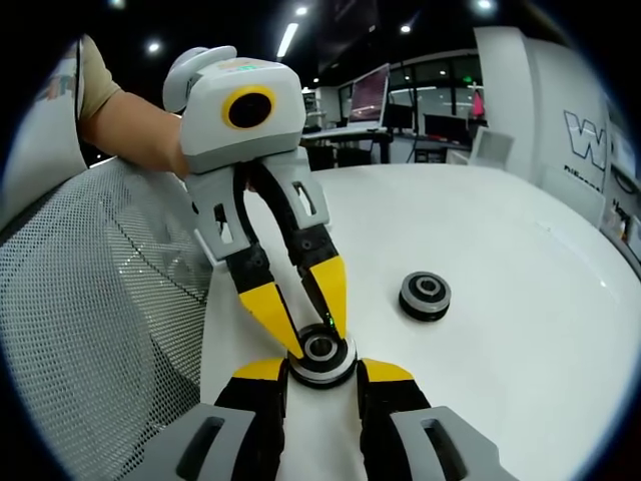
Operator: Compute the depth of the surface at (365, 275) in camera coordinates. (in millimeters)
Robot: Looks like 197 mm.
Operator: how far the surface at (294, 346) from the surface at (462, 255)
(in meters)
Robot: Roughly 0.209 m.
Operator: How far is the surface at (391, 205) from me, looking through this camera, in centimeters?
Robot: The surface at (391, 205) sits about 32.7 cm away.
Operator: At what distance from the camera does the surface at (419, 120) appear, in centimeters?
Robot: I'd estimate 314.2 cm.
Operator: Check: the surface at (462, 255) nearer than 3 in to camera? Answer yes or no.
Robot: No
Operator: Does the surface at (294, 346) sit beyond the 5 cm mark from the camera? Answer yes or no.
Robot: Yes
